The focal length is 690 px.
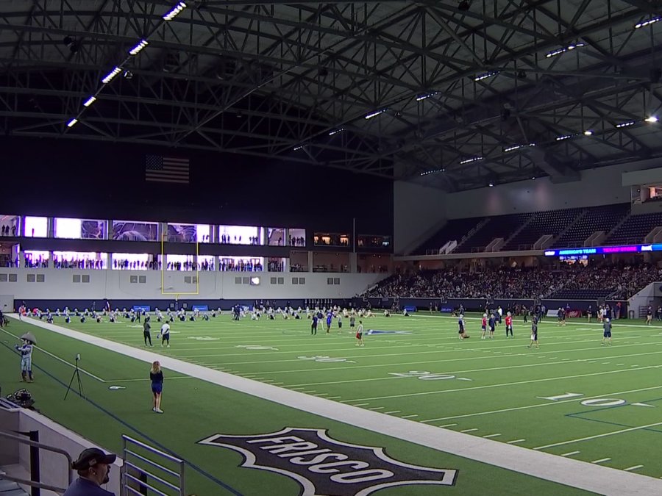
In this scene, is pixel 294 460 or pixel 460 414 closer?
pixel 294 460

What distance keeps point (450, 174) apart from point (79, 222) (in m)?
40.4

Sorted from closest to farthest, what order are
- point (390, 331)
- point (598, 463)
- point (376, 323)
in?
point (598, 463)
point (390, 331)
point (376, 323)

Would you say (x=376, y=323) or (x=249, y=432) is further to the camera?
(x=376, y=323)

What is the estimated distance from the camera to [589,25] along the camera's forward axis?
114 ft

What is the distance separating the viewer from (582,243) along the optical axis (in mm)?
63029

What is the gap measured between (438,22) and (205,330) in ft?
74.5

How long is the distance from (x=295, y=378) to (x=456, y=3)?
75.7 feet

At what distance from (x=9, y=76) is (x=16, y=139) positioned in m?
17.1

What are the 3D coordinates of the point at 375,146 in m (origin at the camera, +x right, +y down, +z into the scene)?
(4.53, -10.31, 69.79)

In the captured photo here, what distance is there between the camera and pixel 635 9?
30096mm

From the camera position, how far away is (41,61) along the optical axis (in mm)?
37094

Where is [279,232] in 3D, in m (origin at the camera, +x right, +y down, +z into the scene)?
(-5.46, -1.65, 73.71)

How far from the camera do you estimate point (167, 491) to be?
9.82 metres

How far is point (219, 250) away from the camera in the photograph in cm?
7010

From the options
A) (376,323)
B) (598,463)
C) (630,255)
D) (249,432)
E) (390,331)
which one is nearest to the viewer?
(598,463)

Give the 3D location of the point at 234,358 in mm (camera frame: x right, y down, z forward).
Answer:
(-3701, 4255, 26439)

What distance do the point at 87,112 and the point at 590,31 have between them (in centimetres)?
4223

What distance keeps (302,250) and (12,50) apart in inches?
1464

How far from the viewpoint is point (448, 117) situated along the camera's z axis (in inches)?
2258

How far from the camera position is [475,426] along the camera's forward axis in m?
14.0

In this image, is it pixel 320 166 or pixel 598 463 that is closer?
pixel 598 463

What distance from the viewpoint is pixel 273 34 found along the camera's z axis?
43.5 m
